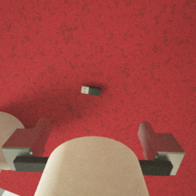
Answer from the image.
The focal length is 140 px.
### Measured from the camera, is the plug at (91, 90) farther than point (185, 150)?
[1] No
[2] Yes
[1]

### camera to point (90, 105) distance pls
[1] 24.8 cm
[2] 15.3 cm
[1]

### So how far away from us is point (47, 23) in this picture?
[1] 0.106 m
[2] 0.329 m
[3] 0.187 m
[3]

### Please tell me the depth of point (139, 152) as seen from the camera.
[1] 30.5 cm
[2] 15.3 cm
[1]

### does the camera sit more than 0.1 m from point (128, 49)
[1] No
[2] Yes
[2]

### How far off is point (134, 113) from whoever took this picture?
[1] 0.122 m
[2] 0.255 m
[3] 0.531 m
[2]

